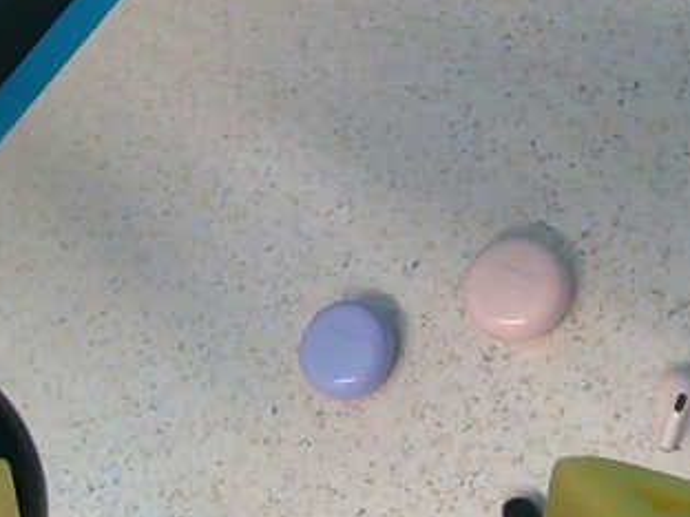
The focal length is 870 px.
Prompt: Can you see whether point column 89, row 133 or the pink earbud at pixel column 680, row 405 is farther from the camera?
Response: point column 89, row 133

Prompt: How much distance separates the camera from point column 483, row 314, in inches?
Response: roughly 16.0 inches

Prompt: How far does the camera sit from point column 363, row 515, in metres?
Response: roughly 0.410 metres

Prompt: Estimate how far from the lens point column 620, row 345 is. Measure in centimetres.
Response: roughly 39.0 centimetres

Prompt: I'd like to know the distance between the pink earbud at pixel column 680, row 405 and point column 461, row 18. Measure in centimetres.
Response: roughly 26.0 centimetres

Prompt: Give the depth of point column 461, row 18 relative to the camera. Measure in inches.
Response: roughly 20.2 inches

